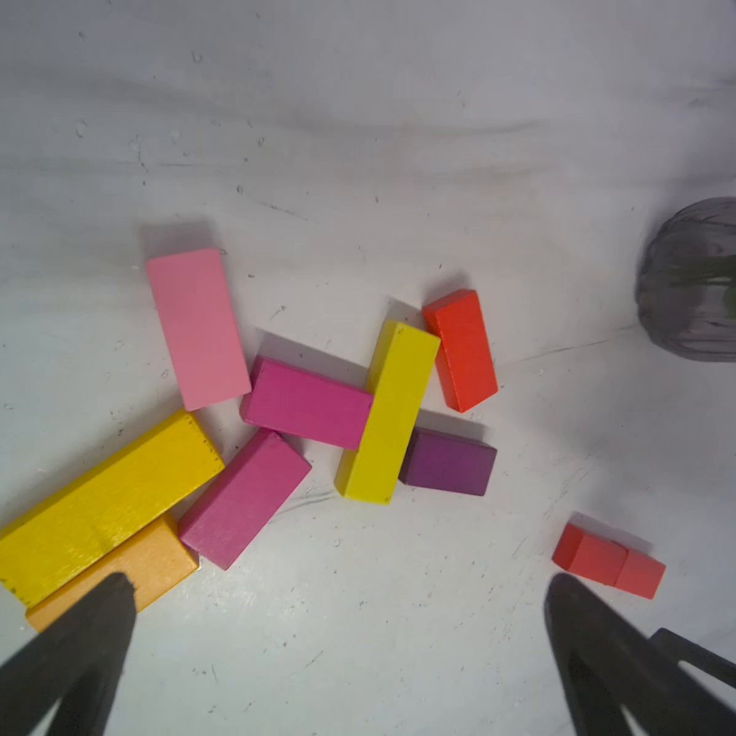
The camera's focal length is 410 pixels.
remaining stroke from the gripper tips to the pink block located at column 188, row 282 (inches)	4
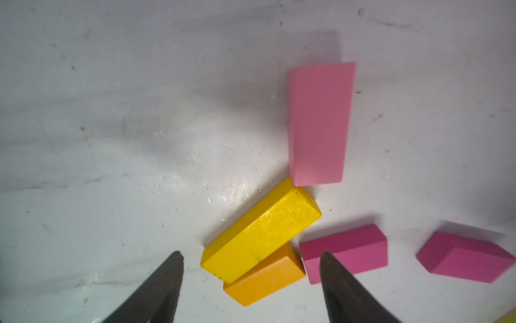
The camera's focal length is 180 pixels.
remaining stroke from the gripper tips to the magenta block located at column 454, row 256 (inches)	1
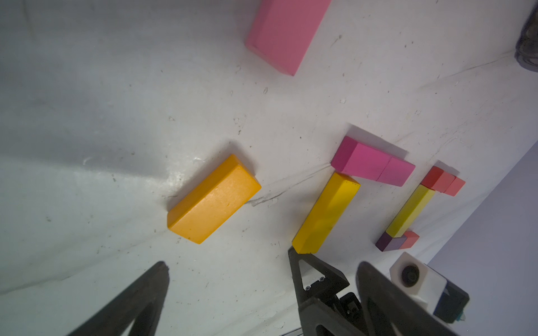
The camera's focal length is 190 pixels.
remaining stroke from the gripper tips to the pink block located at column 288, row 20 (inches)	2
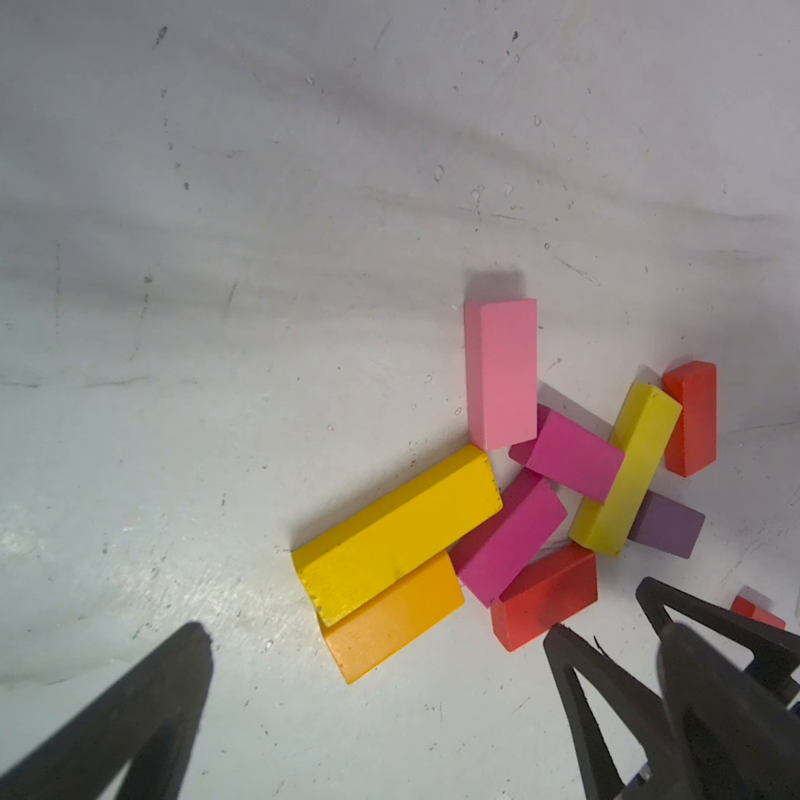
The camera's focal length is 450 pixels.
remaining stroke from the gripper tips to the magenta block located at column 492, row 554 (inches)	4
